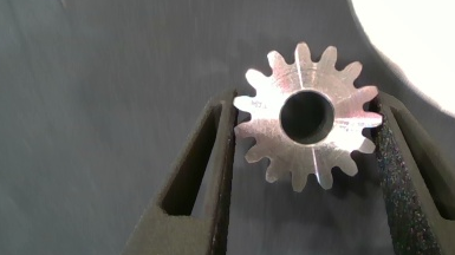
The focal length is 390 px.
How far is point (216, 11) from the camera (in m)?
0.144
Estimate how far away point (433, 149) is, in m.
0.095
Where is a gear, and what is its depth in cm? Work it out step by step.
Position in the image: (313, 132)
Edges: (302, 42), (312, 173)
Size in pixels = sqrt((312 - 302)^2 + (173 - 42)^2) = 131 px
Real size: about 3.9 cm
Depth = focal length * real size / size in pixels = 390 * 3.9 / 131 = 11.6 cm
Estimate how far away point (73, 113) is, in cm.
14.8
